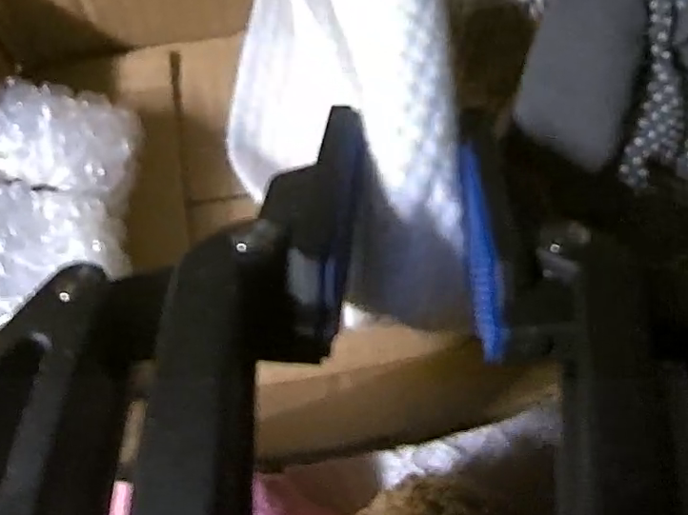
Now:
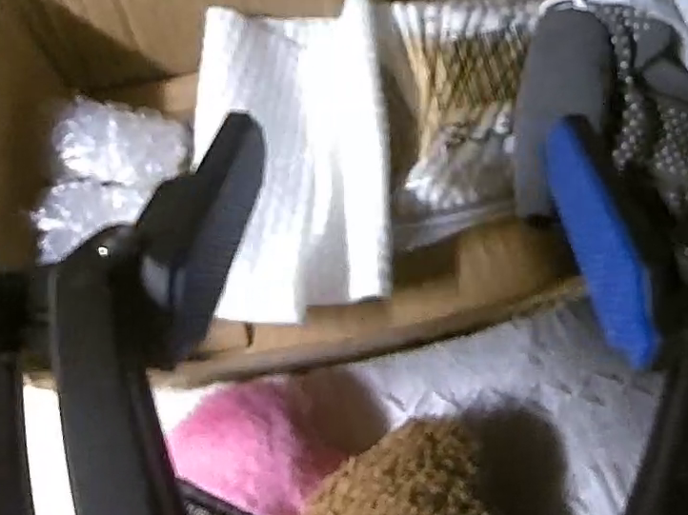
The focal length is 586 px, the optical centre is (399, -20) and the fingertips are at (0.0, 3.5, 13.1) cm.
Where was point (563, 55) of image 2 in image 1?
[590, 17]
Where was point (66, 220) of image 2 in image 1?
out of view
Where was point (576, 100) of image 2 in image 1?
[599, 73]
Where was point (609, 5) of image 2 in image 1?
out of view
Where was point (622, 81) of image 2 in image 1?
[658, 56]
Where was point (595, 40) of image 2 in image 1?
[628, 2]
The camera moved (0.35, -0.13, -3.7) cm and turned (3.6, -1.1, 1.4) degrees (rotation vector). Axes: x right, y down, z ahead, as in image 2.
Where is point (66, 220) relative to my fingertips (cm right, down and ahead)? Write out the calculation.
In image 1: out of view, so can't triangulate
Depth by eye: about 12.9 cm
Right of the camera: about -9.0 cm
Down from the camera: about 6.4 cm
From the fingertips = (right, down, depth) - fingertips = (-9.0, 6.4, 12.9) - (0.0, 3.5, 13.1) = (-9.0, 2.9, -0.2) cm
Would closing now pinch that exact spot? no
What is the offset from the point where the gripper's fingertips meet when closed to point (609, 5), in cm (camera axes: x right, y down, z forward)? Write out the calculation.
In image 1: out of view, so can't triangulate
Depth by eye: about 16.5 cm
Right of the camera: about 6.2 cm
Down from the camera: about 0.7 cm
From the fingertips = (right, down, depth) - fingertips = (6.2, 0.7, 16.5) - (0.0, 3.5, 13.1) = (6.2, -2.8, 3.4) cm
Would closing now pinch that exact spot? no
